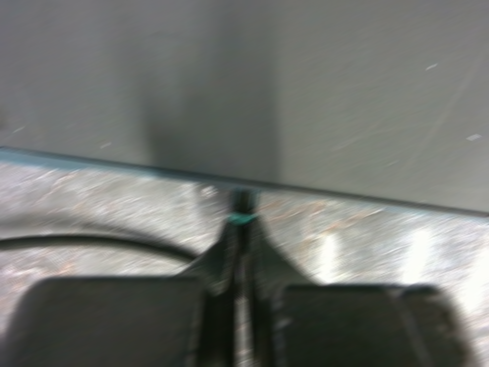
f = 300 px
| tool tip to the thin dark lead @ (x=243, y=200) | 2.1 cm |
